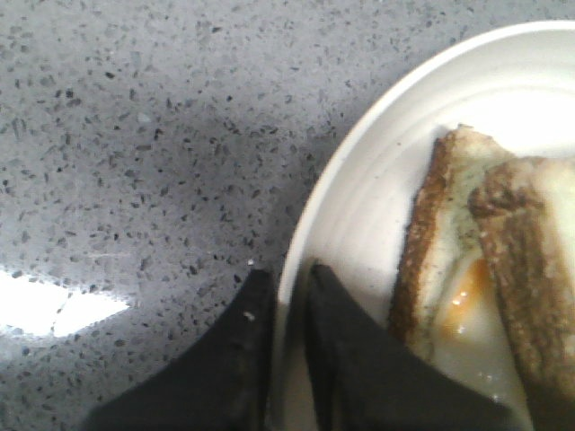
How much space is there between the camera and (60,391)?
116 mm

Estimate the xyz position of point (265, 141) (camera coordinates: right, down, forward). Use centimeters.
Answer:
(-0.7, -1.7, 13.5)

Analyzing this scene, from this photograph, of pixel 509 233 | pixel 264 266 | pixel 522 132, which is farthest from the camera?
pixel 522 132

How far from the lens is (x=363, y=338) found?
0.082 meters

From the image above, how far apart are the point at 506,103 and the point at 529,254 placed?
0.213 ft

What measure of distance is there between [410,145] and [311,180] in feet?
0.114

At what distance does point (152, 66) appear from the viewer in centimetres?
12.9

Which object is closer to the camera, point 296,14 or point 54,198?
point 54,198

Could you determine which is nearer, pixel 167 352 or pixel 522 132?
pixel 167 352

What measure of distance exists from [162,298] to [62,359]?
29 mm

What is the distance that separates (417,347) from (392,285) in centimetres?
2.1

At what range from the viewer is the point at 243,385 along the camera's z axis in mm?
67

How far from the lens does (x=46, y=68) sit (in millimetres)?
122

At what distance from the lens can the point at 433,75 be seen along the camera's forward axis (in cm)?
12.9

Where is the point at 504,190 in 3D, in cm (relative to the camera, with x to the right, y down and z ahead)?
(5.3, -0.1, 11.0)

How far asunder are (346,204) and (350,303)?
0.042 metres

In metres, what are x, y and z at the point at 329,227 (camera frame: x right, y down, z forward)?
(0.012, 0.010, 0.131)

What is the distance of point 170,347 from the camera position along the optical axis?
123 millimetres

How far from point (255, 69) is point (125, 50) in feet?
0.124

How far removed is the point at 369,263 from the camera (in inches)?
5.45

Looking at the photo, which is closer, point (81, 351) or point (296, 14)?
point (81, 351)

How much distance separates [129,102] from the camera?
0.415 ft

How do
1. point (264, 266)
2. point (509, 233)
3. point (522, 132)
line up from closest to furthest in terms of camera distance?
point (509, 233) → point (264, 266) → point (522, 132)
